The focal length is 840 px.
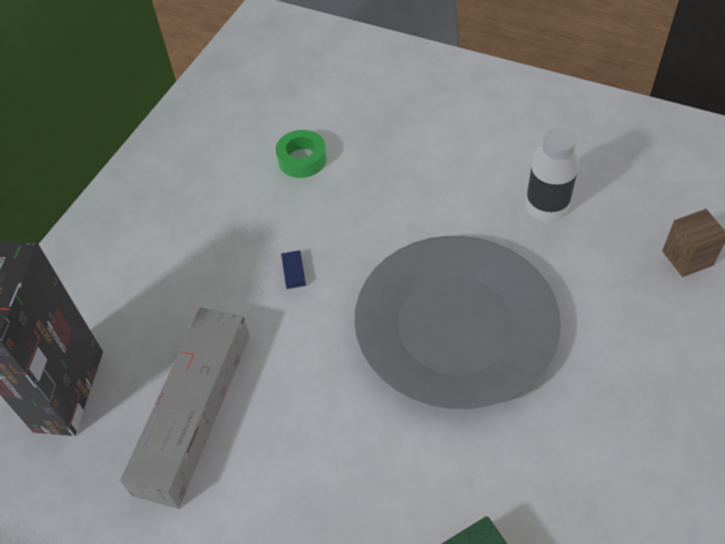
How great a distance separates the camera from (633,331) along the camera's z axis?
30.30 inches

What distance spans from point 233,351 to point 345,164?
0.266m

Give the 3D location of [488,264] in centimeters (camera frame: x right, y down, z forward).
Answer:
(12.1, -0.7, 80.8)

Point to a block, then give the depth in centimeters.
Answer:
[694,242], 76.4 centimeters

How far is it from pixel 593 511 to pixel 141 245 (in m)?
0.503

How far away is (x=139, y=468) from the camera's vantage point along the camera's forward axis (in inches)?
26.65

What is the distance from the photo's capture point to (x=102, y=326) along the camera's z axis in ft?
2.632

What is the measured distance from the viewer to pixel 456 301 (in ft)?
2.604

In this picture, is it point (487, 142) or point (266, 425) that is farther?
point (487, 142)

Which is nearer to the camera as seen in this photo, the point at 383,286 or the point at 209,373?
the point at 209,373

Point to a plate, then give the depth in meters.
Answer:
[457, 322], 0.780 meters

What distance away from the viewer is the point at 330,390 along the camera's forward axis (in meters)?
0.750

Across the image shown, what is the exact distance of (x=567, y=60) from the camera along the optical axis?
2.331 m

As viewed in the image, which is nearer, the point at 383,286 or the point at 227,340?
the point at 227,340

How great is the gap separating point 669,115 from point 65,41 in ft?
2.445

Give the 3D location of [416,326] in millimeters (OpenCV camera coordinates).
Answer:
(50, 51, 780)

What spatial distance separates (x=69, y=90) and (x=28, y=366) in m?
0.573

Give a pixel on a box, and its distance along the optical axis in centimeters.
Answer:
(186, 409), 70.6 centimeters

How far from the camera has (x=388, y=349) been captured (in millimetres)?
759

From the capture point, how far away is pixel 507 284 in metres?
0.796
